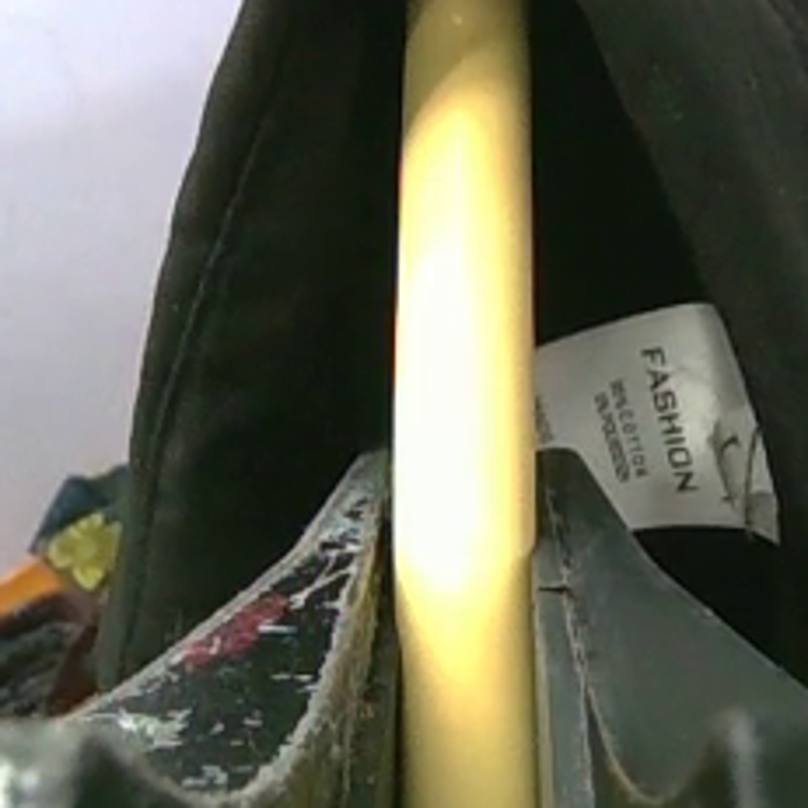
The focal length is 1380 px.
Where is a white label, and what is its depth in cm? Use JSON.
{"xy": [645, 397], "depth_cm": 15.7}
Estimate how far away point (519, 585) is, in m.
0.11
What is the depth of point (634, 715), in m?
0.08
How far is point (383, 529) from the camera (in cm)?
12.1
